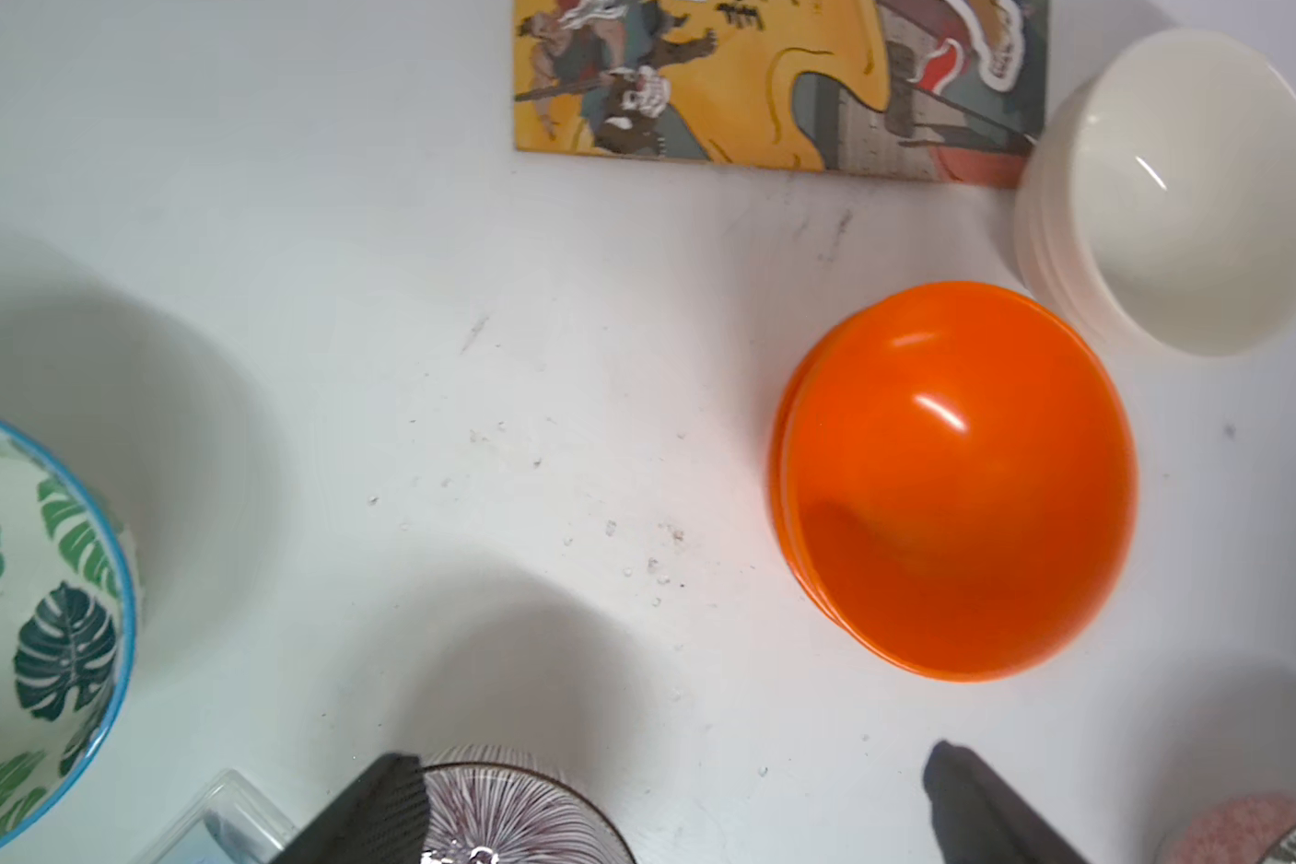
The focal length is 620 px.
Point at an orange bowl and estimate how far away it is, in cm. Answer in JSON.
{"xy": [951, 441], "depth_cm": 23.7}
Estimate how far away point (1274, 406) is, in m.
0.305
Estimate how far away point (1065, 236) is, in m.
0.220
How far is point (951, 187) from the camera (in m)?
0.275
